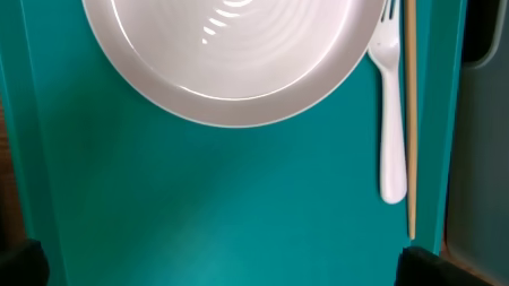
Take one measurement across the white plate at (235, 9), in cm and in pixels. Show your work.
Physical span ≈ 17.6 cm
Opposite edges: (91, 26), (374, 26)
Apparent span = 374 − 91 = 283 px
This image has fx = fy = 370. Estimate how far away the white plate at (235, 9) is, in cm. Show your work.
Distance from the camera = focal length × physical span ÷ apparent span = 370 × 17.6 ÷ 283 = 23.0 cm
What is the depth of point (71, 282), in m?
0.274
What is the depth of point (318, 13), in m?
0.242
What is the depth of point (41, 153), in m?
0.247
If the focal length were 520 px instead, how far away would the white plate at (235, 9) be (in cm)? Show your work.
Distance from the camera = focal length × physical span ÷ apparent span = 520 × 17.6 ÷ 283 = 32.3 cm
